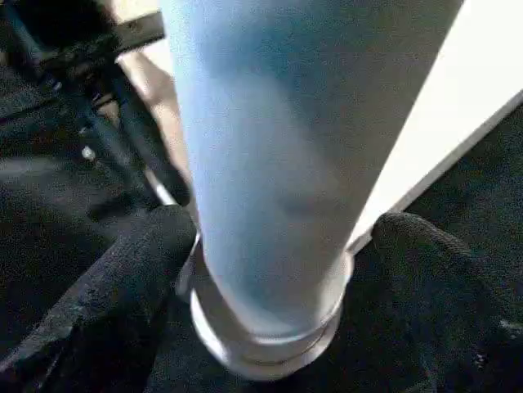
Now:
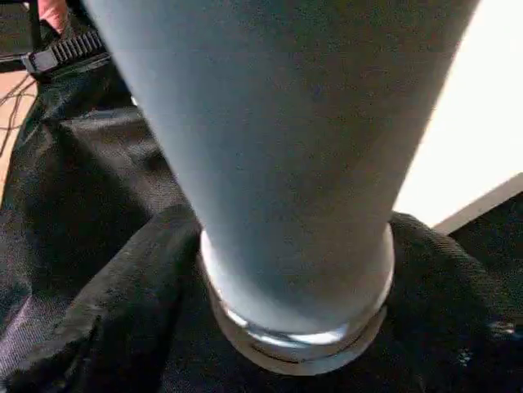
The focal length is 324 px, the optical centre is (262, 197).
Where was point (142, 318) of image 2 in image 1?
on the gripper
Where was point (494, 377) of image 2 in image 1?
on the gripper
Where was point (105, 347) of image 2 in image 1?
on the gripper
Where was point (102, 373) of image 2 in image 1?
on the gripper
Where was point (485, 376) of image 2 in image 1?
on the gripper
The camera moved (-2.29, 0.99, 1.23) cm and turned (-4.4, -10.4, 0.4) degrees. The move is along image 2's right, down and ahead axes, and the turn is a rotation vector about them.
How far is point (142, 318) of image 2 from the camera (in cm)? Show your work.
Match in image 1: it moves with the camera, so can't triangulate
Depth by eye ≈ 6.5 cm
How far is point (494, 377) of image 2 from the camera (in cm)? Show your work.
Match in image 1: it moves with the camera, so can't triangulate
Depth by eye ≈ 5.7 cm
